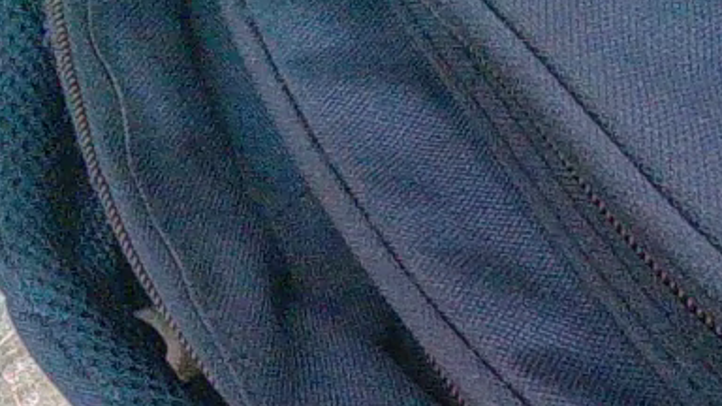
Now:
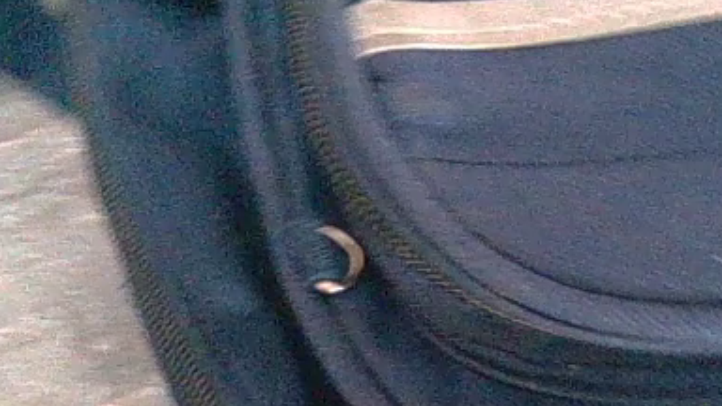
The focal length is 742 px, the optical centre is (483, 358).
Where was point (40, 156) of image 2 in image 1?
hidden
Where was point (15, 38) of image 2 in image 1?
hidden
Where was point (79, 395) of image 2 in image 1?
out of view
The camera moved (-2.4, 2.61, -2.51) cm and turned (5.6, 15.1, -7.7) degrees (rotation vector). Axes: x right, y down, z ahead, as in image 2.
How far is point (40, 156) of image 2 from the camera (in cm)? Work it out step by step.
In image 1: hidden, so can't triangulate
Depth ≈ 20.2 cm
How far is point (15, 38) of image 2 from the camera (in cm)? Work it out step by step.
In image 1: hidden, so can't triangulate
Depth ≈ 20.8 cm
